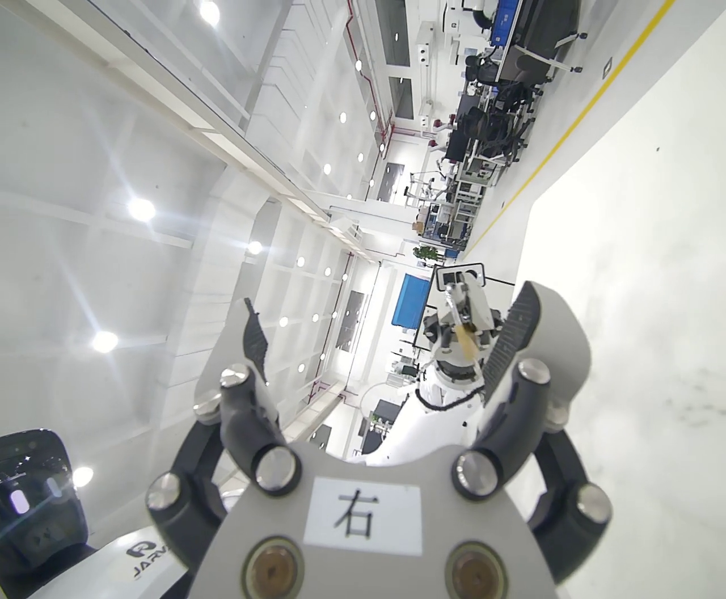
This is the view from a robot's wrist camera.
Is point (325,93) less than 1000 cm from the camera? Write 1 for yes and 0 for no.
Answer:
1
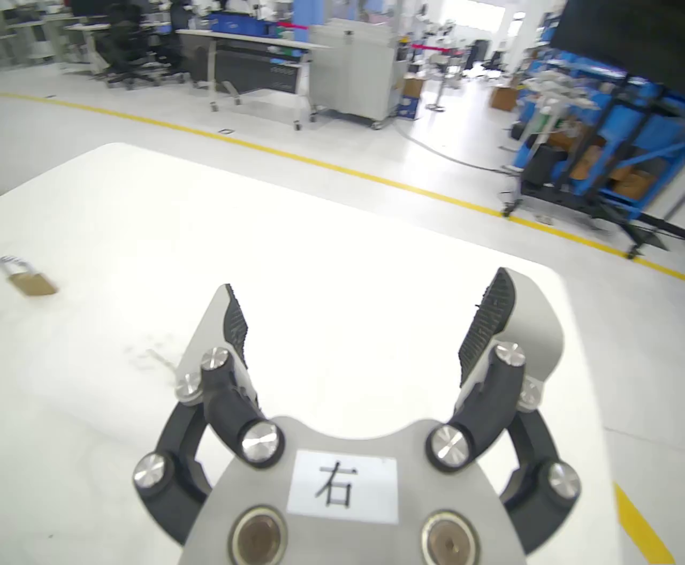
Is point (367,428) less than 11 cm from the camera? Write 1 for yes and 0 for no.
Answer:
0
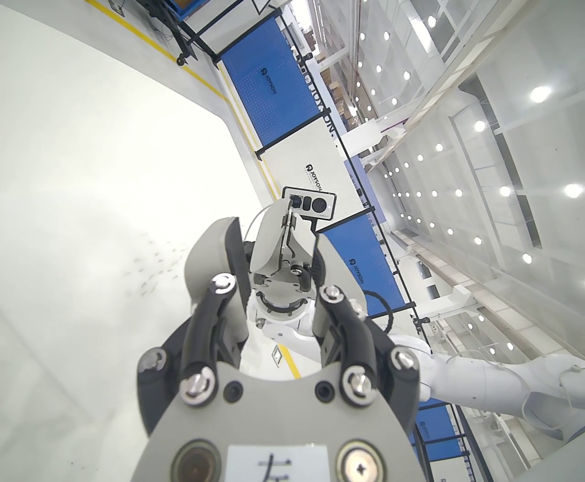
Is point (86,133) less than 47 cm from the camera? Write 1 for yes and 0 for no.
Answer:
1
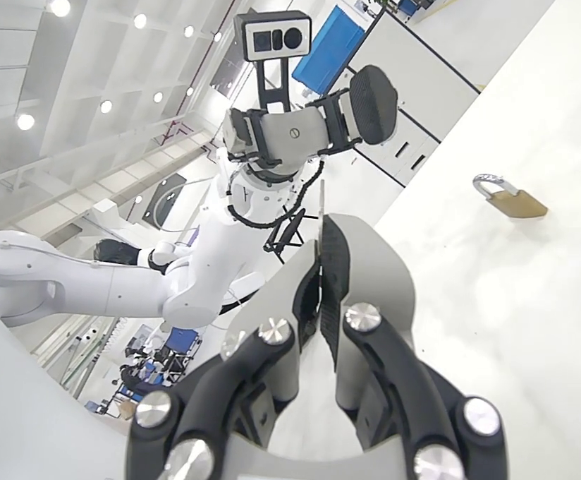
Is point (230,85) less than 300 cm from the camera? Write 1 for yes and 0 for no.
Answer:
0
